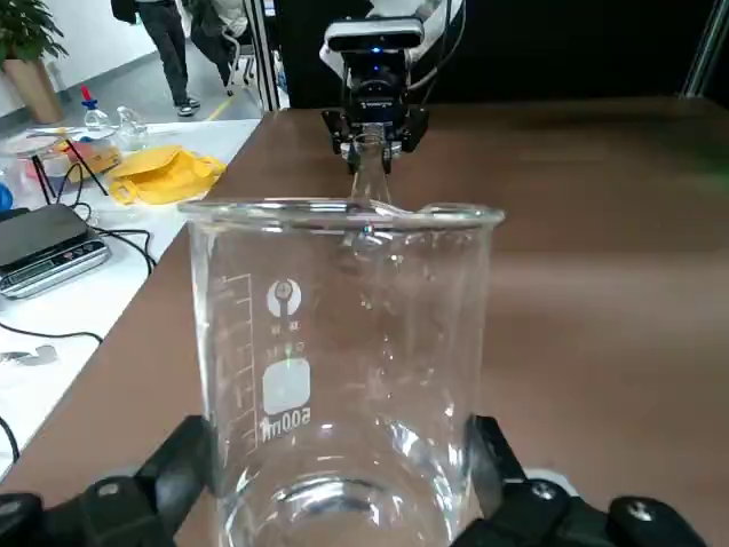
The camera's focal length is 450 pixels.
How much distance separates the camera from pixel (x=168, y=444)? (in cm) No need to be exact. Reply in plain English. Looks like 12 cm.
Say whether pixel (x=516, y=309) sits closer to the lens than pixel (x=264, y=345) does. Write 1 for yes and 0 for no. 0
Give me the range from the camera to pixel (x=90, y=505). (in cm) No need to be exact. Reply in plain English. It's roughly 9 cm from the lens.
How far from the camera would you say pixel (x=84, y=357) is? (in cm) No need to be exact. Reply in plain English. I'd say 51 cm.
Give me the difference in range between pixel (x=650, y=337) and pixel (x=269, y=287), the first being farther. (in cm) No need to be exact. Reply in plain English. It's 33 cm farther away.
